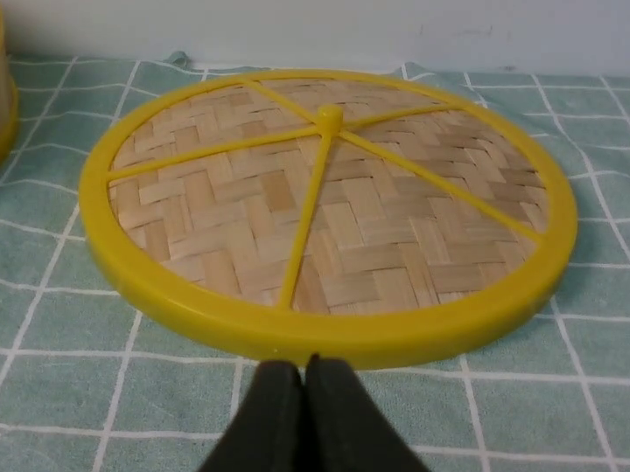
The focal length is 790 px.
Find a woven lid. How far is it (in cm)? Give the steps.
Location: (375, 232)
Endpoints: (107, 188), (551, 201)
Size in the image = sqrt((551 - 107)^2 + (201 - 188)^2) = 444 px
True size ≈ 22.1 cm
Depth = focal length * true size / size in the image = 790 * 22.1 / 444 = 39.3 cm
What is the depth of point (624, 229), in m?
0.410
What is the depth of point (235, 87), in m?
0.492
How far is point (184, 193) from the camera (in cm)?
38.7
